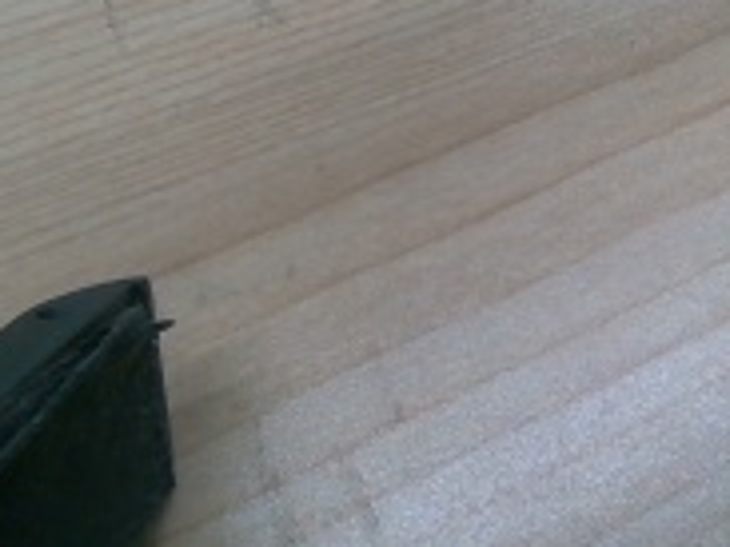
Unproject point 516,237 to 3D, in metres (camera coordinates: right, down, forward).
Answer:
(0.020, -0.005, 0.110)

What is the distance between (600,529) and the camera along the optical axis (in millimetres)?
93

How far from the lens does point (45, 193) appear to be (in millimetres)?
123

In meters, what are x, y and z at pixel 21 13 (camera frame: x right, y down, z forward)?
(-0.051, -0.039, 0.138)

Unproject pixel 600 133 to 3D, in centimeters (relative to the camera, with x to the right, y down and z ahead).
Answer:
(3.2, -1.9, 11.5)

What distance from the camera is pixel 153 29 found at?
0.438 feet

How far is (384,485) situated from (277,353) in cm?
2.1

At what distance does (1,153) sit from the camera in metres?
0.127

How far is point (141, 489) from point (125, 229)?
0.130 ft

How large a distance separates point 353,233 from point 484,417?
1.18 inches

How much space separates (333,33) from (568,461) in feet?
0.232

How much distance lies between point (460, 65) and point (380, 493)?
0.201 feet

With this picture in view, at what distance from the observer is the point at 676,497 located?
93mm

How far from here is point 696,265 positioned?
10.5 cm

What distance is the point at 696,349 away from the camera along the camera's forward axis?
0.329 feet

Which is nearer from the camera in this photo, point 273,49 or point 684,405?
point 684,405

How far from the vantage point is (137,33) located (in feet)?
0.438

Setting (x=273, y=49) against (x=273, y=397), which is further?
(x=273, y=49)

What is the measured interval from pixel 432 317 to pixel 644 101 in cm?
4.3

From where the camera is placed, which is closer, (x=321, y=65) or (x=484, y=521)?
(x=484, y=521)

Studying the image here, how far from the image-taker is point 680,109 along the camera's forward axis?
0.115m
